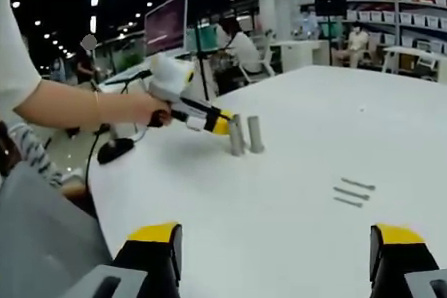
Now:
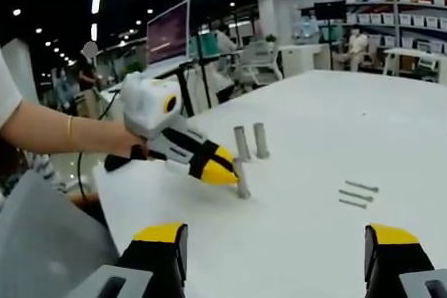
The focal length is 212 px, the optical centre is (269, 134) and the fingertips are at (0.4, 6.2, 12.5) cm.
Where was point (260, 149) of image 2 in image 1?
[254, 143]
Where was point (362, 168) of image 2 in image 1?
[358, 166]
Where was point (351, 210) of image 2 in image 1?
[347, 208]
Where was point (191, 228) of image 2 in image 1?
[185, 228]
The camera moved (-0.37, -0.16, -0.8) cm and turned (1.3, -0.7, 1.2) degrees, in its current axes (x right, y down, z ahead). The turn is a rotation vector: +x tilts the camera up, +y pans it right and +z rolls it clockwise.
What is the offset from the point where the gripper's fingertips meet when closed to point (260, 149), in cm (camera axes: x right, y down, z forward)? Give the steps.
Match in image 1: (254, 143)
Lens distortion: small
Without the rotation = (254, 143) rotated by (-1.3, 0.7, -1.2) degrees = (257, 148)
Disparity in x = 257 - 260 = -3 px, too small to triangulate
Depth by eye ≈ 38.7 cm
Right of the camera = (x - centre x) × depth / focal length = (260 - 269) × 38.7 / 212 = -1.6 cm
Down from the camera = (y - centre y) × depth / focal length = (149 - 134) × 38.7 / 212 = 2.7 cm
From the fingertips = (right, down, depth) - fingertips = (-1.6, 2.7, 38.7) - (0.4, 6.2, 12.5) = (-2.0, -3.5, 26.2) cm
Between the fingers? no
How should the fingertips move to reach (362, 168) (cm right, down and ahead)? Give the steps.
Match in image 1: (358, 166)
Lens distortion: small
Without the rotation = (358, 166) rotated by (-1.3, 0.7, -1.2) degrees = (362, 169)
Disparity in y = 169 - 168 = 1 px, too small to triangulate
Depth by eye ≈ 32.4 cm
Right of the camera ≈ 15.3 cm
Down from the camera ≈ 5.6 cm
From the fingertips = (right, down, depth) - fingertips = (15.3, 5.6, 32.4) - (0.4, 6.2, 12.5) = (14.9, -0.6, 19.9) cm
Between the fingers? no
